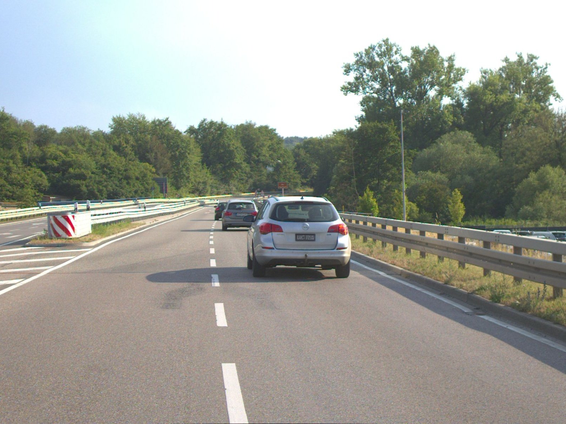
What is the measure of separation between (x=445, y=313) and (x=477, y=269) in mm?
5834

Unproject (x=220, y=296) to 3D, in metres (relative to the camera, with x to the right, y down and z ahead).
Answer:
(-0.93, 1.26, 18.07)

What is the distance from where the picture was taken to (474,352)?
39.4 feet

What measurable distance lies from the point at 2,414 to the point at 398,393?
308 cm

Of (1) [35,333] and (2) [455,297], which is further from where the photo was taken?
(2) [455,297]

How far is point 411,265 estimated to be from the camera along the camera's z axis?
2479 cm

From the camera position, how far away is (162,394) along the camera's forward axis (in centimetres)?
937

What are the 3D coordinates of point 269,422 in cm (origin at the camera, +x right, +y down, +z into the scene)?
(-9, 143, 828)

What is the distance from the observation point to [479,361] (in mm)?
11236

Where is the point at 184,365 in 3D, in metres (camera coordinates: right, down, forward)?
(-0.89, 1.37, 10.85)

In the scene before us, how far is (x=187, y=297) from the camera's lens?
18.0m

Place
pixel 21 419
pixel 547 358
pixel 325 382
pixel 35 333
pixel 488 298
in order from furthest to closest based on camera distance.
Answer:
pixel 488 298
pixel 35 333
pixel 547 358
pixel 325 382
pixel 21 419

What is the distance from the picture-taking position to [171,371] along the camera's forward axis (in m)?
10.6

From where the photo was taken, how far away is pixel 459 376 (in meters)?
10.4

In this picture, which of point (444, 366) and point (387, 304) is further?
point (387, 304)

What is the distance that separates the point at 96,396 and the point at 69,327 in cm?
477

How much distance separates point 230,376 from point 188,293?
8457 millimetres

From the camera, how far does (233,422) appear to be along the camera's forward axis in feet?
26.8

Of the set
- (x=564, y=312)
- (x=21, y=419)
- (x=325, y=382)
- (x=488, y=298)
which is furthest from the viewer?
(x=488, y=298)

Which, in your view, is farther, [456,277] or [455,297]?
[456,277]

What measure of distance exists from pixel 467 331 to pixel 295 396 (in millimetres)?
4913

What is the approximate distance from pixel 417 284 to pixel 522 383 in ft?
36.1

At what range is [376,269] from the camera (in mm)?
25556
